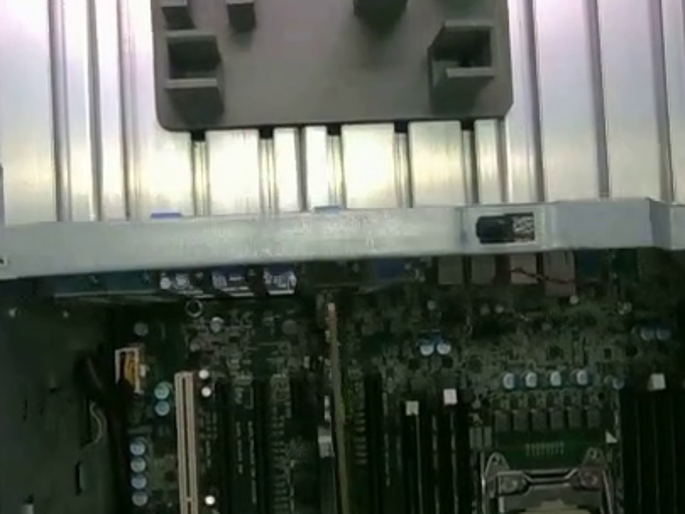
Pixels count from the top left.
farther one between pixel (601, 188) and pixel (266, 288)	Pixel (601, 188).
closer one (pixel (548, 227), pixel (283, 298))	Pixel (548, 227).
distance between pixel (449, 371) and pixel (548, 227)	6.3 in.
pixel (310, 457) depth estimate	14.2 in.
pixel (449, 371) depth (from camera)	14.7 in.
Euclidean pixel (310, 457)–pixel (283, 298)	3.5 in.
